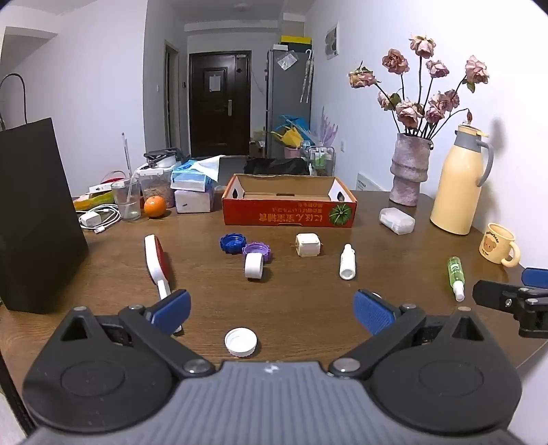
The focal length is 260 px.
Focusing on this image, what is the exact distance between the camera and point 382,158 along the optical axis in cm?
144.5

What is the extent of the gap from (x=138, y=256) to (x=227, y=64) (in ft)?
15.70

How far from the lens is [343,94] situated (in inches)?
77.41

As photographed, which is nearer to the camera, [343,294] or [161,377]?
[161,377]

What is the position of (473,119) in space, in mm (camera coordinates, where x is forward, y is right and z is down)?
(660, 737, -401)

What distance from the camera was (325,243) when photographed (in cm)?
56.9

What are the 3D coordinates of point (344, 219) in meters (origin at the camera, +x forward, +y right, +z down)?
(0.631, 0.182, -0.023)

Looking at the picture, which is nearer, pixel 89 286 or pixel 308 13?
pixel 89 286

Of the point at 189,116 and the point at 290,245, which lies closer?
the point at 290,245

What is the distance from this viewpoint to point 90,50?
1.87 metres

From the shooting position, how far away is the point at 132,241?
1.812ft

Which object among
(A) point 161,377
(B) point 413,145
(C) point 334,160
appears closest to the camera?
(A) point 161,377

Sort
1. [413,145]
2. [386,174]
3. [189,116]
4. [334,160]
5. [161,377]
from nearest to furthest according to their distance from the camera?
[161,377] < [413,145] < [386,174] < [334,160] < [189,116]

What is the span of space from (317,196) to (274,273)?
0.44 meters

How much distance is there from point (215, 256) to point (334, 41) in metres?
2.40

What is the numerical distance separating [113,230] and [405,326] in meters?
0.71

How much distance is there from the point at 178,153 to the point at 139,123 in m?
2.33

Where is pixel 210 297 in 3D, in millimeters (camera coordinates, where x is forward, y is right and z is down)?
(405, -103, 115)

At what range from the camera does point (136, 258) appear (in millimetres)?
490

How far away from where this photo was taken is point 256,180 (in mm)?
819

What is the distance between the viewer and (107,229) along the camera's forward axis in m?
0.60

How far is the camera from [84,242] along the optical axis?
0.51 m

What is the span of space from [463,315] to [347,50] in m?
2.31
